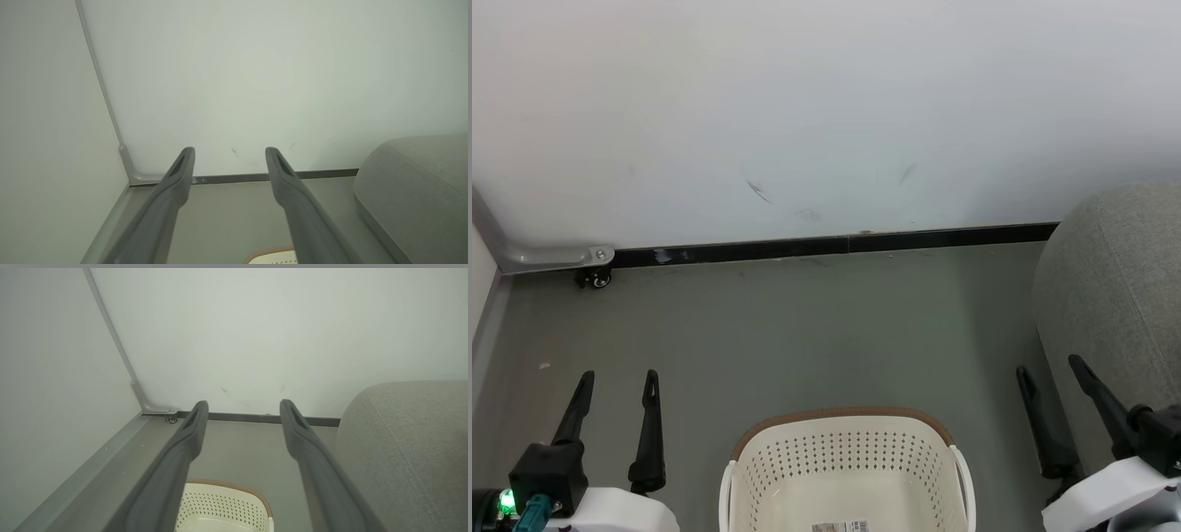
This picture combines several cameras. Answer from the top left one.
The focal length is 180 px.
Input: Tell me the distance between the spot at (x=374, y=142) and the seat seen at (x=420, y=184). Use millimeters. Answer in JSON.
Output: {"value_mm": 472}
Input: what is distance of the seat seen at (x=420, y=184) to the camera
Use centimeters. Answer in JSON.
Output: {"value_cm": 44.5}
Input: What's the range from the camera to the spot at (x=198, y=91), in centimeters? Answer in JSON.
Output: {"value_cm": 73.1}
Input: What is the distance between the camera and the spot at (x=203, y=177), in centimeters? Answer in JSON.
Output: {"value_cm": 91.8}
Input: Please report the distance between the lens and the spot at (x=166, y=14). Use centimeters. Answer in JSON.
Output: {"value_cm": 61.1}
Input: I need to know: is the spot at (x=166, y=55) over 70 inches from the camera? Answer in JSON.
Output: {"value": false}
